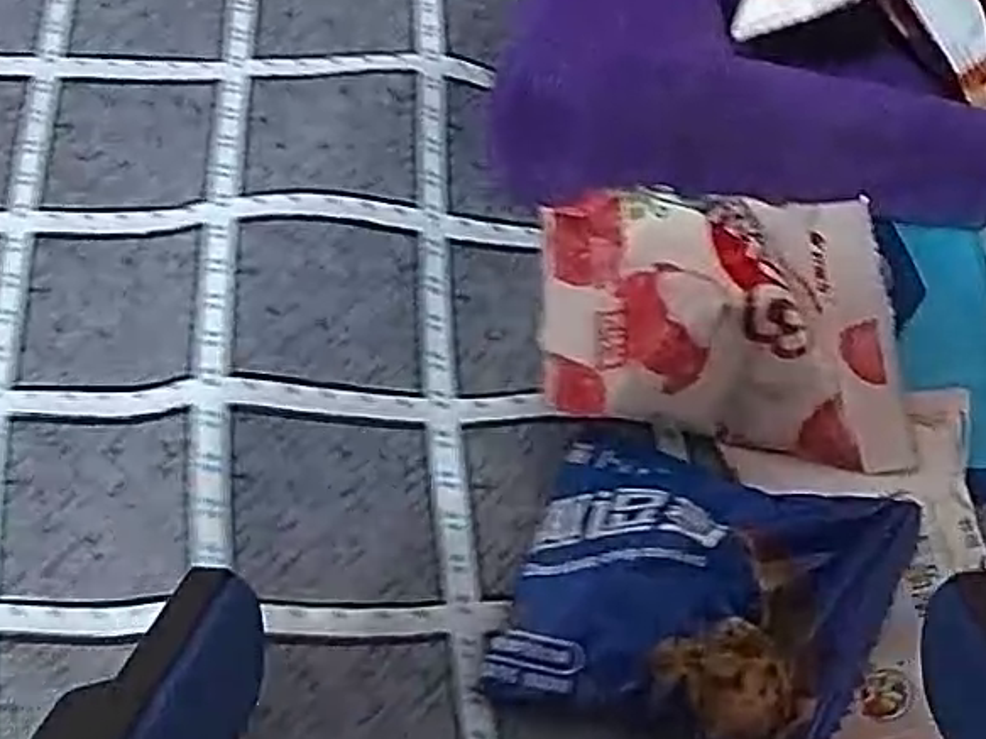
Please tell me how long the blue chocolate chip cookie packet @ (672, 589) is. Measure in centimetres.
5.9
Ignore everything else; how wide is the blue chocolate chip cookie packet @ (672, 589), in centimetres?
4.1
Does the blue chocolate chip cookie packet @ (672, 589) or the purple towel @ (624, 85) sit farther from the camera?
purple towel
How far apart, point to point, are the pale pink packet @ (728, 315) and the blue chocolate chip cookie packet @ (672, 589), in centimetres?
4.9
